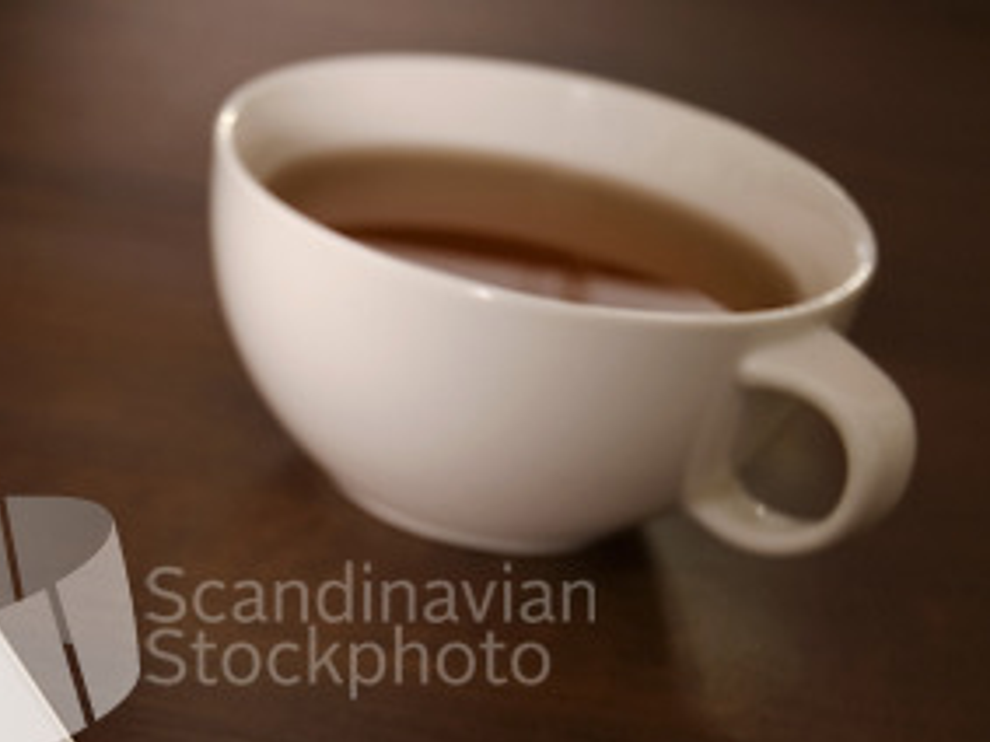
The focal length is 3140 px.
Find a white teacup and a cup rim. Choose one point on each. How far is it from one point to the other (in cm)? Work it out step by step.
White teacup: pixel (522, 358), depth ≈ 44.8 cm
Cup rim: pixel (508, 292), depth ≈ 44.4 cm
Offset in the image plane ≈ 0.9 cm
Depth offset = 44.8 - 44.4 = 0.4 cm
Distance = √(offset in the image plane² + depth offset²) = √(0.9² + 0.4²) = 1.0 cm
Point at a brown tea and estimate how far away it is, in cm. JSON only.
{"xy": [533, 229], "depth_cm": 49.3}
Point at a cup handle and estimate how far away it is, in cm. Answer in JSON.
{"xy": [848, 418], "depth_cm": 44.3}
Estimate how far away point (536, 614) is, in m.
0.472
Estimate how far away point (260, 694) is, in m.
0.449
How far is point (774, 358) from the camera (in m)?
0.448
